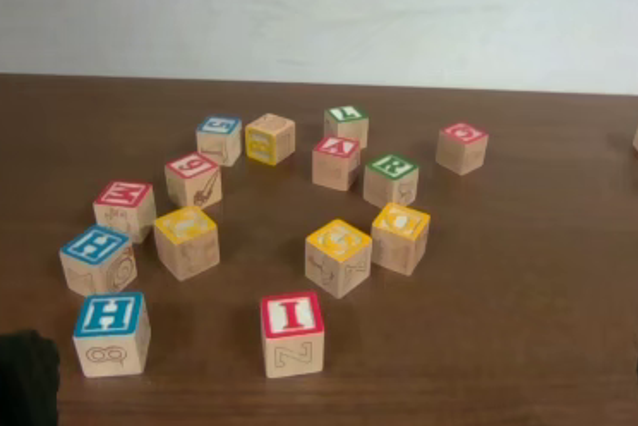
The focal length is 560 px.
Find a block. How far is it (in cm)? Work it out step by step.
Position in the image: (335, 158)
Opposite edges: (336, 138), (336, 188)
Size in pixels = 188 - 138 = 50 px
Physical size ~ 4.0 cm
Distance from the camera = focal length * physical size / size in pixels = 560 * 4.0 / 50 = 44.8 cm
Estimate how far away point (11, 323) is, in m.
0.316
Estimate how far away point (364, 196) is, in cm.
43.3
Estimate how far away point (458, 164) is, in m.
0.471
